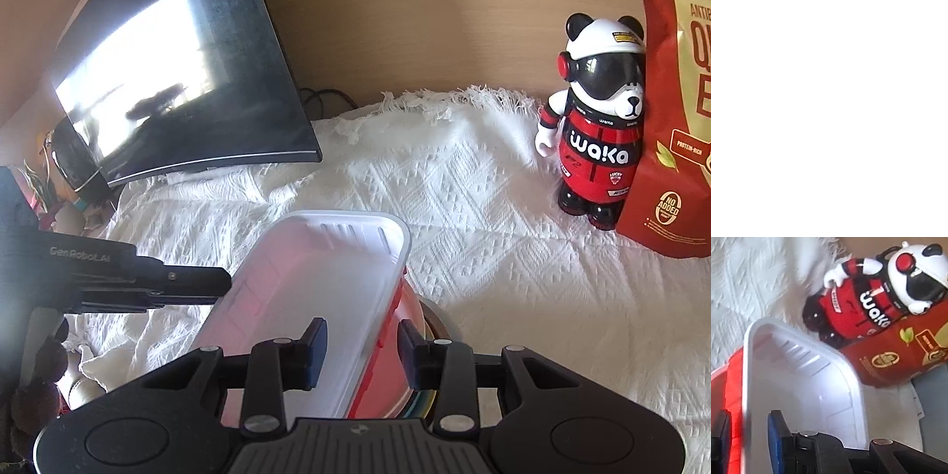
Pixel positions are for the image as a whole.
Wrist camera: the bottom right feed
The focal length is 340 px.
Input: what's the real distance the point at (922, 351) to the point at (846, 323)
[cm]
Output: 14 centimetres.
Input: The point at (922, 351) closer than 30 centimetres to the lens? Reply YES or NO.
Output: NO.
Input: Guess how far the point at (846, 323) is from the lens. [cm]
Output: 50 centimetres.
